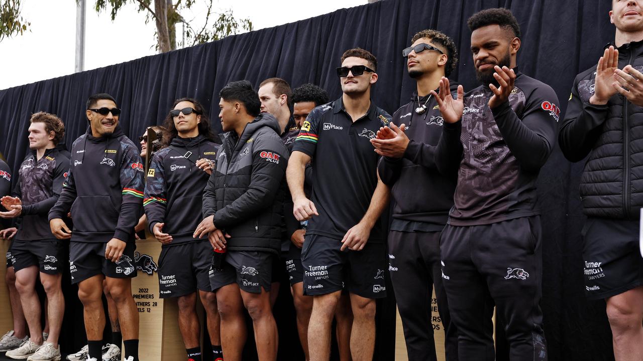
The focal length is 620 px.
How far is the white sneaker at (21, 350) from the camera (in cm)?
507.8
